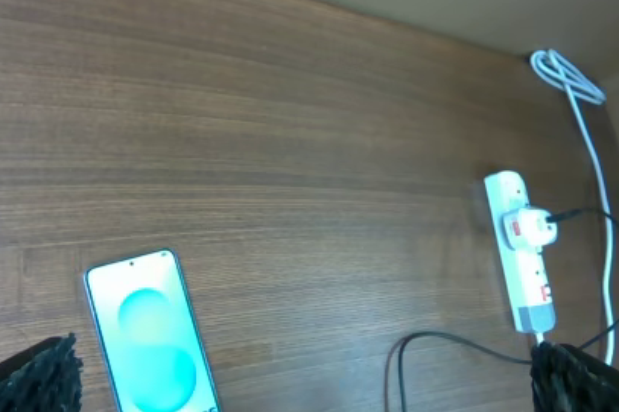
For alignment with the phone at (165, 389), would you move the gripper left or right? left
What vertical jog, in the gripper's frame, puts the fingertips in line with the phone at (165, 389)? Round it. 22 cm down
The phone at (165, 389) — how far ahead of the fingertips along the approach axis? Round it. roughly 19 cm
